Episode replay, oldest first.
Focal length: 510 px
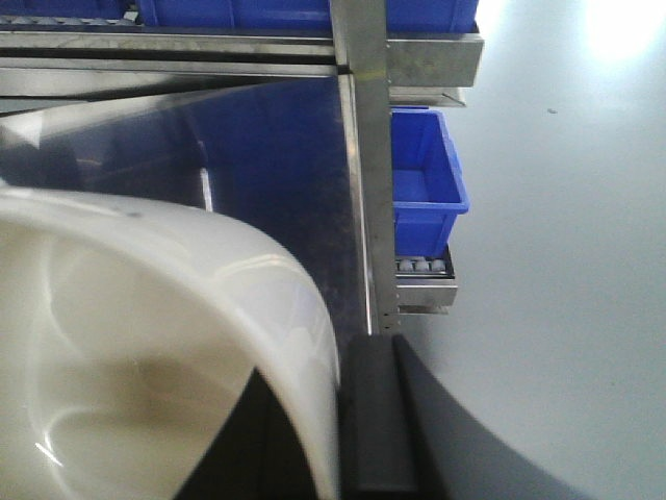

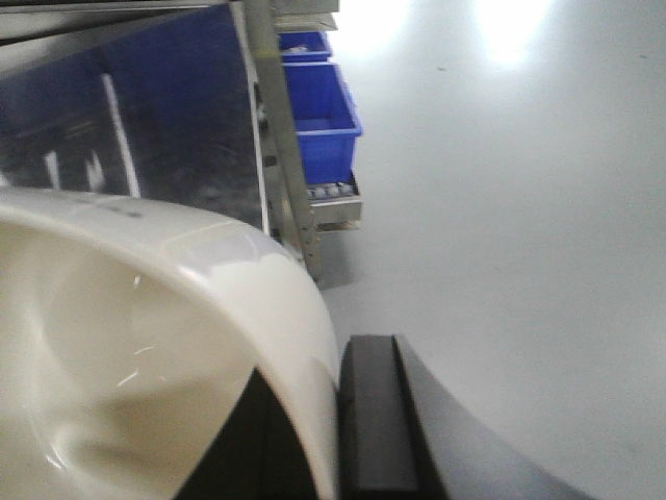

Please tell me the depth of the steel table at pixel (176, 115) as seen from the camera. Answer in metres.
0.517 m.
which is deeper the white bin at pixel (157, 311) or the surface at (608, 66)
The surface at (608, 66).
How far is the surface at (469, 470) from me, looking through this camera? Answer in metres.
0.071 m.
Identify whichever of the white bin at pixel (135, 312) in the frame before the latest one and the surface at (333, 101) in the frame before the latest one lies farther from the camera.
The surface at (333, 101) in the frame before the latest one.
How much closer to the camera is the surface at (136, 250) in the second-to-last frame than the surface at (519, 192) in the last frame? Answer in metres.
1.509 m.
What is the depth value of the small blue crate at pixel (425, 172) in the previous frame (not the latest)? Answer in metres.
1.354 m.
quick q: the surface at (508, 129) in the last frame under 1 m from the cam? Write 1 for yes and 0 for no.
0
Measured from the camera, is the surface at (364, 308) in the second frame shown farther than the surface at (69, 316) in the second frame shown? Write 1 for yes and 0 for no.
1
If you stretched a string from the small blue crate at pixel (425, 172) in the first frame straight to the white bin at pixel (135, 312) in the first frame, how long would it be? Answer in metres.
1.247 m.
